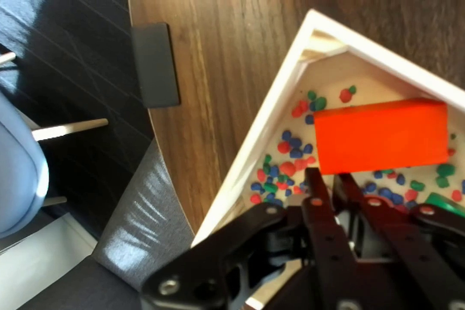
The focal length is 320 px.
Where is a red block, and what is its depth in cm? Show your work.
Location: (381, 137)
Edge pixels: (316, 142), (447, 129)
Span in the image = √((447 - 316)² + (142 - 129)²) = 132 px
Physical span ≈ 5.9 cm
Depth = focal length · physical span / span in the image = 320 · 5.9 / 132 = 14.3 cm
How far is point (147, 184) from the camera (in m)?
0.992
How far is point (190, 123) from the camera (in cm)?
20.7
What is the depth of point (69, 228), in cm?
157.7
